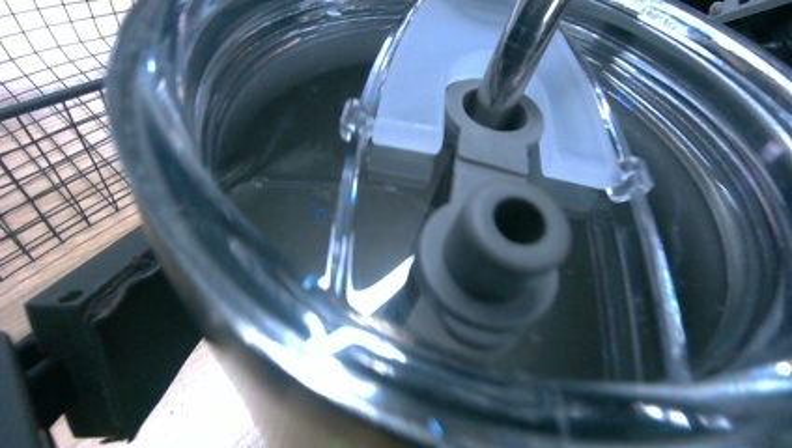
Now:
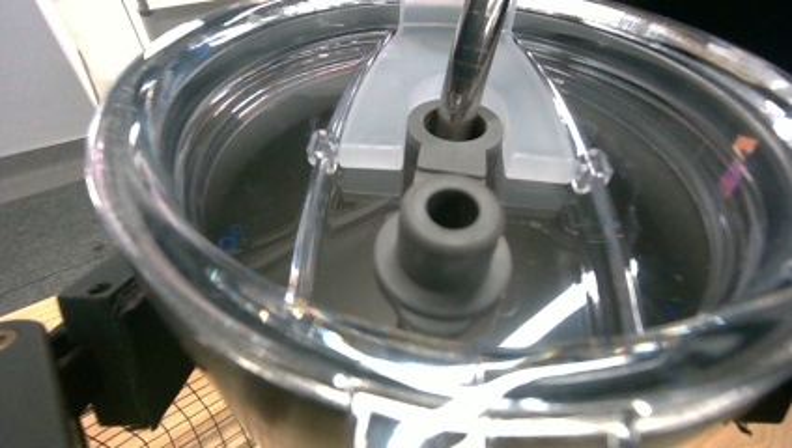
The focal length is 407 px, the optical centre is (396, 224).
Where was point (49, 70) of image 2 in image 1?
out of view
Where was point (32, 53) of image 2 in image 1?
out of view
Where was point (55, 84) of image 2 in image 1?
out of view
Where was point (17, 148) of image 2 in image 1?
out of view
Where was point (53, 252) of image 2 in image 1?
out of view
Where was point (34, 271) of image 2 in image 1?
out of view
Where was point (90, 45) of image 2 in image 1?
out of view
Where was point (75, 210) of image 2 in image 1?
out of view
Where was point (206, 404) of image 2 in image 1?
out of view
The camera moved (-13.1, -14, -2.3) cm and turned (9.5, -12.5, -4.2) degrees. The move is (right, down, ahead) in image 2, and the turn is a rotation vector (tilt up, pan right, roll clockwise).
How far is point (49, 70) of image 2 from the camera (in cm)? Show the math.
Match in image 1: out of view, so can't triangulate
Depth ≈ 125.2 cm
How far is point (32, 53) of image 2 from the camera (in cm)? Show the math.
Match in image 1: out of view, so can't triangulate
Depth ≈ 120.3 cm
